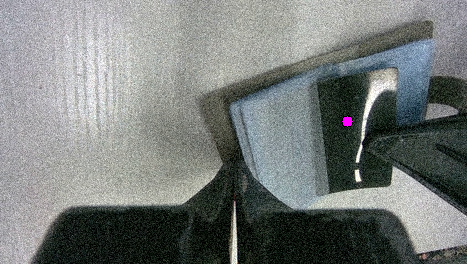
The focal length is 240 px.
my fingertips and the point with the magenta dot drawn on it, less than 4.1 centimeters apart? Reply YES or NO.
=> NO
